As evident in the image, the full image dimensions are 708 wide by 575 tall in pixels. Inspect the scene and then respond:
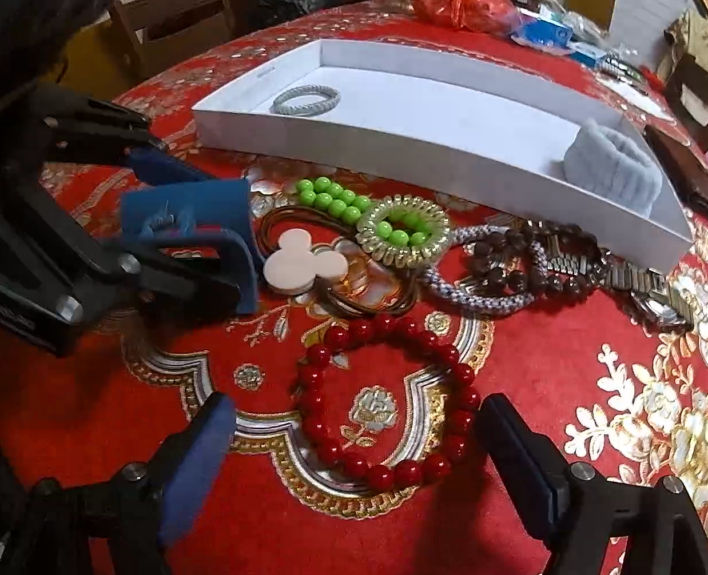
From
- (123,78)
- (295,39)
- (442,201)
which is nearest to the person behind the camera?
(442,201)

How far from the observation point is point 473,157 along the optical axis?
0.532 ft

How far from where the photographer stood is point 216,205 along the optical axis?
0.13 m

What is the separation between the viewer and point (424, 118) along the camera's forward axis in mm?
250

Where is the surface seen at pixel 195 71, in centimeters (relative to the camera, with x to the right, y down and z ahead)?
(-21.6, -30.1, 38.5)

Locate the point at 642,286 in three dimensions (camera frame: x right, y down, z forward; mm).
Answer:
(149, -3, 138)

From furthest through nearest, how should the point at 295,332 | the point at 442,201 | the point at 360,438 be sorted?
the point at 442,201, the point at 295,332, the point at 360,438

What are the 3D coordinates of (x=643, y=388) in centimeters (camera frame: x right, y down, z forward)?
(13.3, 4.4, 11.6)

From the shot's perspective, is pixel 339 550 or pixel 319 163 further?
pixel 319 163

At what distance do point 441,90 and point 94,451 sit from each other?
37.0 centimetres

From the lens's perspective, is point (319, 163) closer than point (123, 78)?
Yes

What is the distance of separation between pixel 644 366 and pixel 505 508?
3.93 inches

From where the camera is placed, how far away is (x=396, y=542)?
3.53 inches

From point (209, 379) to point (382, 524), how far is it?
0.271 ft

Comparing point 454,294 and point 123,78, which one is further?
point 123,78

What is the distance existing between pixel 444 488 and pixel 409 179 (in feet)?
0.52

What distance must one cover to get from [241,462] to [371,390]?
5.3 cm

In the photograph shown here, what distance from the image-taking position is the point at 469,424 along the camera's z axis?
0.11 m

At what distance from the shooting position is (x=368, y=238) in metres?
0.15

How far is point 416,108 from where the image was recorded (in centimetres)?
26.3

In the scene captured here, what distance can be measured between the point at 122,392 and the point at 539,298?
0.19 m

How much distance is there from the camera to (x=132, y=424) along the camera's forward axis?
0.11 meters

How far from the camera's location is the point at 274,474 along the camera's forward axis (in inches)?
4.08
